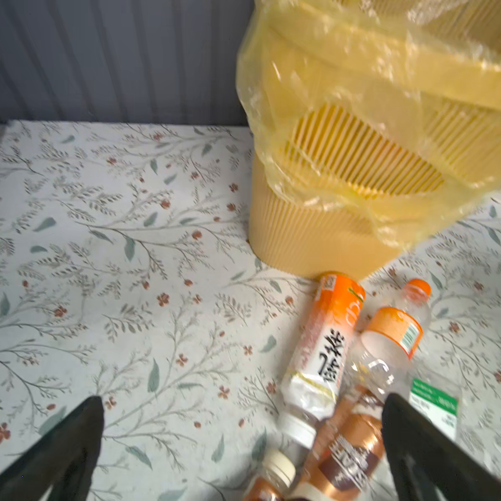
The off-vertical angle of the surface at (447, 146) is 6 degrees.
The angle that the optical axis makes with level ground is 60 degrees.
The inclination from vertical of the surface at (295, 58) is 17 degrees.
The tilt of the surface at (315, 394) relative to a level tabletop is 10 degrees.
